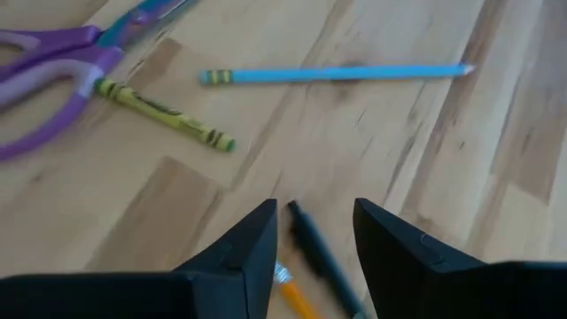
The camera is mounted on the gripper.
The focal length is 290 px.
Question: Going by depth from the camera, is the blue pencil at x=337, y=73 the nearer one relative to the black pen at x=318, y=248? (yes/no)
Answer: No.

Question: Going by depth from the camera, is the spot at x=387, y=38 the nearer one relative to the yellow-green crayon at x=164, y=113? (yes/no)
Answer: No.

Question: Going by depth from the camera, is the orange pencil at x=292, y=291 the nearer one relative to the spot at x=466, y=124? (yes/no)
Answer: Yes.

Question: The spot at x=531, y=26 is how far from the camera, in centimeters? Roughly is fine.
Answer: 23

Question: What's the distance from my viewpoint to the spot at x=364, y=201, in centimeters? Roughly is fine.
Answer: 10

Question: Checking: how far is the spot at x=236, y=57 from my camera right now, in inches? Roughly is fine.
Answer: 7

